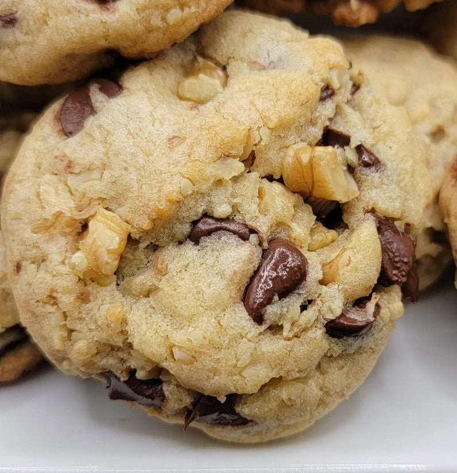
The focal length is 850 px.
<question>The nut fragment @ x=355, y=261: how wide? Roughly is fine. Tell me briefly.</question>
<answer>1 centimeter</answer>
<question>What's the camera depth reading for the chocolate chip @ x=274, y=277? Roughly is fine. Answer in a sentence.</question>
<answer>I'd say 13 centimeters.</answer>
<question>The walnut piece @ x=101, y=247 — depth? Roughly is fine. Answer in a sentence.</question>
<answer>The camera is 14 centimeters from the walnut piece @ x=101, y=247.</answer>
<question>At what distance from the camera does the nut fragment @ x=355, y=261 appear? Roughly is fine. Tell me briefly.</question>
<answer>14 centimeters from the camera.</answer>
